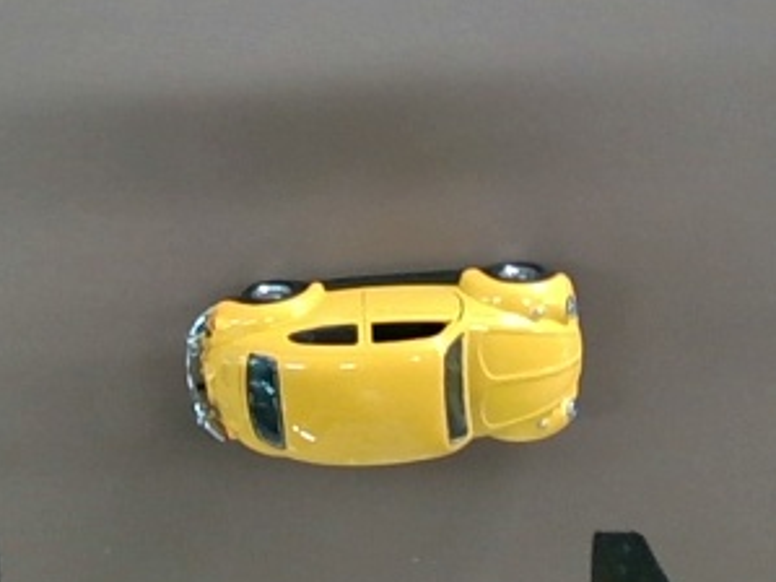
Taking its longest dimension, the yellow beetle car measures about 10.9 centimetres.
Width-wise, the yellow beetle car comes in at 5.1 centimetres.
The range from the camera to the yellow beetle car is 25.6 centimetres.
